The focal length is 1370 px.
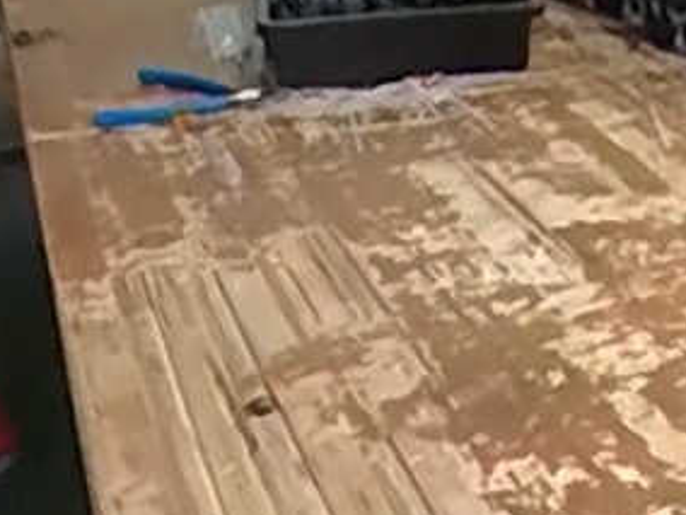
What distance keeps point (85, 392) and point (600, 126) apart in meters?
0.49

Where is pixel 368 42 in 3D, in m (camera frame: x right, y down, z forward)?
(0.022, -0.185, 1.176)

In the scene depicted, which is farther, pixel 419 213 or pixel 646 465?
pixel 419 213

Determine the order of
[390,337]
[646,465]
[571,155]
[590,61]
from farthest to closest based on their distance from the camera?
[590,61], [571,155], [390,337], [646,465]

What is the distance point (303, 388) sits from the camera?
28.53 inches

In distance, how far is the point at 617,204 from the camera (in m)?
0.91

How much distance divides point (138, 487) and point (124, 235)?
0.961ft

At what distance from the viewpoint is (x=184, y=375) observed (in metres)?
0.75

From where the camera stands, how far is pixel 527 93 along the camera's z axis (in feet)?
3.69

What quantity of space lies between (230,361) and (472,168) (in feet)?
1.01

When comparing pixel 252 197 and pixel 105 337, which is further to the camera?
pixel 252 197

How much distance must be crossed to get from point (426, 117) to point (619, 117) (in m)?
0.15

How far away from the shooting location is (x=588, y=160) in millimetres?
984

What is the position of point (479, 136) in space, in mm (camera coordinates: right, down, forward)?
(104, -92, 1045)

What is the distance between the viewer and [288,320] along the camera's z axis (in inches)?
31.30

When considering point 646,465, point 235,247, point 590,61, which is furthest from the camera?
point 590,61

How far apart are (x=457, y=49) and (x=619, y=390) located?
52.8 cm

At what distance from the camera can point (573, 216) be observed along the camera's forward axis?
90.2cm

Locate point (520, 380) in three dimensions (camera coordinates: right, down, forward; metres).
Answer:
(0.092, 0.064, 0.710)

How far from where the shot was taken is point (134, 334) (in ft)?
2.59

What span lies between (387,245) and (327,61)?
33.5 cm

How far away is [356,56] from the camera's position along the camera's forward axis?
1.17 metres

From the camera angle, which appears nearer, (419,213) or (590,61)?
(419,213)
